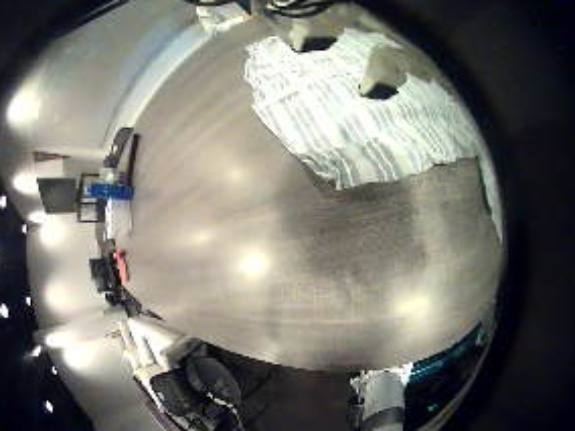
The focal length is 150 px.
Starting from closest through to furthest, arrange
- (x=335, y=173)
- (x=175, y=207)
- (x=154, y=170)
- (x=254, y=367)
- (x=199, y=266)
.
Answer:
(x=335, y=173)
(x=199, y=266)
(x=175, y=207)
(x=154, y=170)
(x=254, y=367)

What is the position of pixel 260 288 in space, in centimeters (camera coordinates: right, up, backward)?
(-4.3, -12.7, -24.2)

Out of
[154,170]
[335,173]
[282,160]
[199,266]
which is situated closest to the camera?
[335,173]

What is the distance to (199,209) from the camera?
30.7 centimetres

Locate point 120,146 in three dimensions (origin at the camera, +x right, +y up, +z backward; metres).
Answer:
(-1.382, 0.752, -0.778)

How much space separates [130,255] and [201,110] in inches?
29.55

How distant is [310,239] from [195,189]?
28.3 cm

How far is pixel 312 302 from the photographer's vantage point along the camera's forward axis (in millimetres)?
214

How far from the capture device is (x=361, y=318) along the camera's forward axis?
0.622 feet

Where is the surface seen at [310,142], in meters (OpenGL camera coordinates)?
(0.040, 0.113, -0.237)

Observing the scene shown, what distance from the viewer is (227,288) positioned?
0.263m

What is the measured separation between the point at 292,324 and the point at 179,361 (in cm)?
136.8

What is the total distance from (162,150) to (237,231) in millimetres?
439

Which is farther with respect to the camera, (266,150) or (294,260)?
(266,150)

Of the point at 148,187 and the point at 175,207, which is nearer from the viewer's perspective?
the point at 175,207

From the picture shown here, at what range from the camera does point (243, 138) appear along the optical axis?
0.284 m

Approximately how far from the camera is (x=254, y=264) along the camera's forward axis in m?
0.251

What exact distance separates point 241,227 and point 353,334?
25.9cm

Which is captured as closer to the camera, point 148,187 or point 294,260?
point 294,260

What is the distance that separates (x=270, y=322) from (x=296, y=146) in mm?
301

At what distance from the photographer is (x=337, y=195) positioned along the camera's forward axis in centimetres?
22.4

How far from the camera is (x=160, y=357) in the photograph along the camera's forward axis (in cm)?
59.0

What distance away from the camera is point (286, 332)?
217mm
